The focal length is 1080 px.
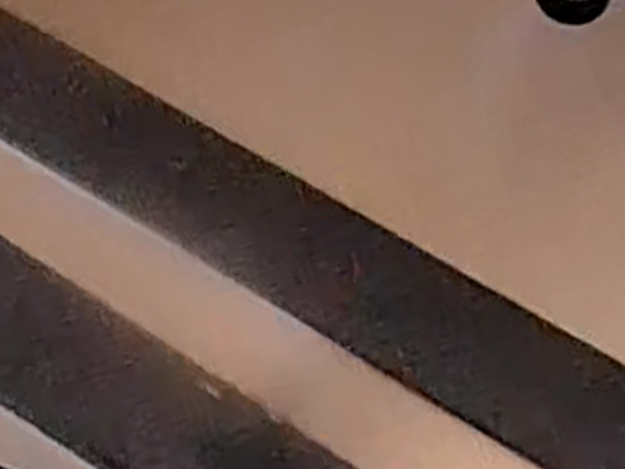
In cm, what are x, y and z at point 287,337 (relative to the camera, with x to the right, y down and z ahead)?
(-1.4, 5.1, 56.0)

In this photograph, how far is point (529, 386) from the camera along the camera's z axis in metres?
0.56

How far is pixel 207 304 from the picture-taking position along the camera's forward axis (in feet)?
1.84

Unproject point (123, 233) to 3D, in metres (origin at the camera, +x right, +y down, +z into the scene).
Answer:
(-0.097, -0.001, 0.546)

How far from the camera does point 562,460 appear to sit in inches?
21.65

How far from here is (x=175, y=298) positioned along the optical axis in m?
0.56

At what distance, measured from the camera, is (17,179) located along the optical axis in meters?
0.54

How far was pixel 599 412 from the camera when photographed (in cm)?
55.0

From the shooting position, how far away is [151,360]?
0.54 meters

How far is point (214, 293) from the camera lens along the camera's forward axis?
557mm

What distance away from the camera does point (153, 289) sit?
1.819ft
